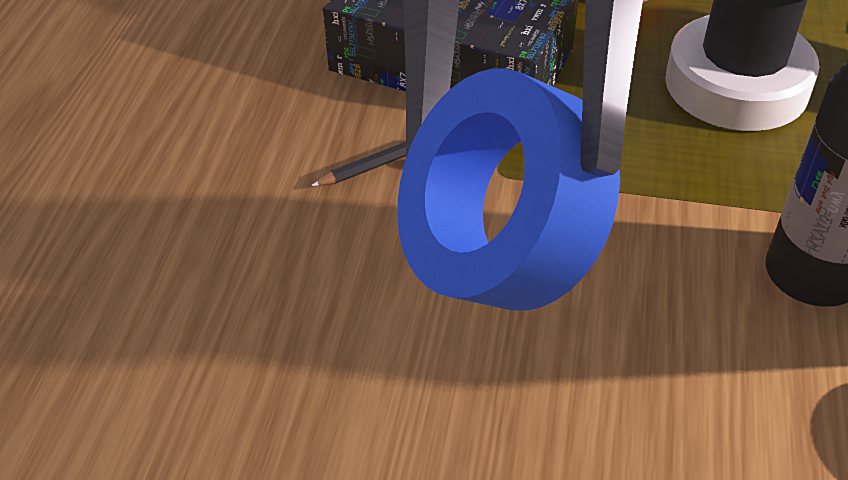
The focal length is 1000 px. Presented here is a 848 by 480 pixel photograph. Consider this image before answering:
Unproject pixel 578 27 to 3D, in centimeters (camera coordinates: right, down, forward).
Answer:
(12.5, -17.2, 80.7)

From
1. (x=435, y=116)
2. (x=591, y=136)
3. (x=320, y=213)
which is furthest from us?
(x=320, y=213)

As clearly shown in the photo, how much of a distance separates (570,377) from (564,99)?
38.2cm

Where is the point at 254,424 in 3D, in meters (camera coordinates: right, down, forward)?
(-0.095, 0.103, 0.558)

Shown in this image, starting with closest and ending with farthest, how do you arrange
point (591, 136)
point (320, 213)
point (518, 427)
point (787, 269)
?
1. point (591, 136)
2. point (518, 427)
3. point (787, 269)
4. point (320, 213)

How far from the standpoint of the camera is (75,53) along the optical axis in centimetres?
79.2

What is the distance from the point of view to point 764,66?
2.297ft

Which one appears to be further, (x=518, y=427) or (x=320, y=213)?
(x=320, y=213)

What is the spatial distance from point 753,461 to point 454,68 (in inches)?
13.34

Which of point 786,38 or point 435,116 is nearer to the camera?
point 435,116

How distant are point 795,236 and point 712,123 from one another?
15.4 cm

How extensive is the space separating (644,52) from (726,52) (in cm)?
9.2

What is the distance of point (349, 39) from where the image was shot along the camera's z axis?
0.740 meters

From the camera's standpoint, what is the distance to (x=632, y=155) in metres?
0.704

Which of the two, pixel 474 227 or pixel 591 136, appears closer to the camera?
pixel 591 136

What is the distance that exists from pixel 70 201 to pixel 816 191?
0.475m

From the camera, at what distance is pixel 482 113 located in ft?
0.738

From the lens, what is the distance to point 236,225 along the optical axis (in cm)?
66.2

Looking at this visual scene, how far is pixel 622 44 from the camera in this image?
209 millimetres

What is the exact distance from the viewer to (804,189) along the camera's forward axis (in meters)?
0.568

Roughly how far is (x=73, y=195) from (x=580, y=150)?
54.8 centimetres

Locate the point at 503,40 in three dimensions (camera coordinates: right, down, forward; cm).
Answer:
(5.6, -14.0, 70.0)

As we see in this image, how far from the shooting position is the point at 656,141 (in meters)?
0.713
